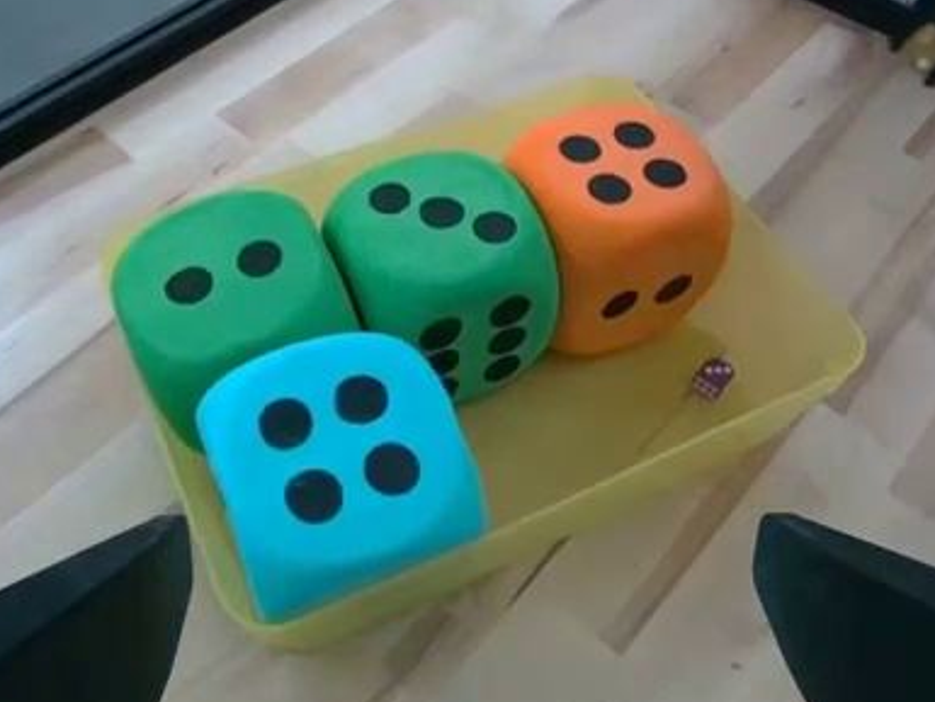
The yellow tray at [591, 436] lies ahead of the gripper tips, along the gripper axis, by 0.224 m.
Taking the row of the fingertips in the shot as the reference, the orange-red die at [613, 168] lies above it.
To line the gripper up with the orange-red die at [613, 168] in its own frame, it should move 0.071 m to the right and 0.037 m up.
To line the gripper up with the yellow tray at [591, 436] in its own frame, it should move 0.069 m to the right and 0.075 m down.
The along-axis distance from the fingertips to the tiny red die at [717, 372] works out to 0.235 m.
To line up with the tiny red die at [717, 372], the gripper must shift right.
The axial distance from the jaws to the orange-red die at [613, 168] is 0.231 m.
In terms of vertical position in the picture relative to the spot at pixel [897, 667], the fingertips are further up.
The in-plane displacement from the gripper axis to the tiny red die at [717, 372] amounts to 0.126 m to the right and 0.050 m down.
